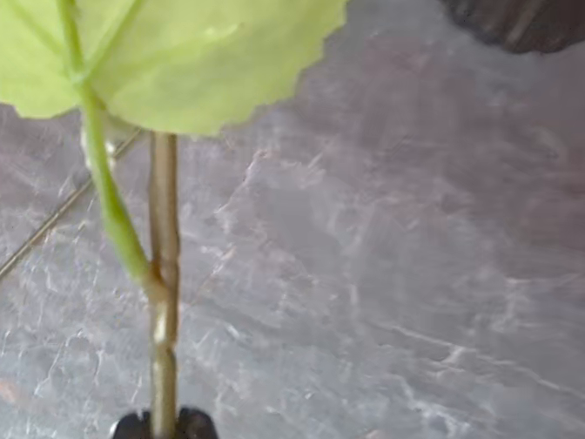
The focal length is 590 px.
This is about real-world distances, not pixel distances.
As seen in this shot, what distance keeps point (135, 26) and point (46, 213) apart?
0.302 m

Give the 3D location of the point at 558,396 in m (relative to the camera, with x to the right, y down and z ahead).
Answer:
(0.121, 0.075, 0.338)

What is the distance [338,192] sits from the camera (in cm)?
35.3

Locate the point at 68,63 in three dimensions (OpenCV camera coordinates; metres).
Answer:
(-0.030, -0.020, 0.074)

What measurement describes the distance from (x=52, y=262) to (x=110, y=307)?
44 millimetres

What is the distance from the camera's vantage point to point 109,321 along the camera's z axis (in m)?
0.333

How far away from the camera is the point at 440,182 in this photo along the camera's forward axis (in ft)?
1.169

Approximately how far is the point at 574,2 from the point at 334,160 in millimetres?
140

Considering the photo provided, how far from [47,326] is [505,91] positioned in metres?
0.293

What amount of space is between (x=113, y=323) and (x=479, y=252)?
0.202m

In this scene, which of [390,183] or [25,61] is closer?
[25,61]

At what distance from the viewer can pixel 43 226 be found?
1.116 feet

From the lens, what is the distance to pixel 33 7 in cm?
7.0

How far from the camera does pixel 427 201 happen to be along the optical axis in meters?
0.354

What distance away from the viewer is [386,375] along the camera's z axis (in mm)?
335

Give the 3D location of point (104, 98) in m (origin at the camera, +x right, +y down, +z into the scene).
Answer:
(-0.026, -0.016, 0.078)

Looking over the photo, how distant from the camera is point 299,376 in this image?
13.11 inches

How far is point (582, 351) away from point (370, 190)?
120 millimetres

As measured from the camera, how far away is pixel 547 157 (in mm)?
361
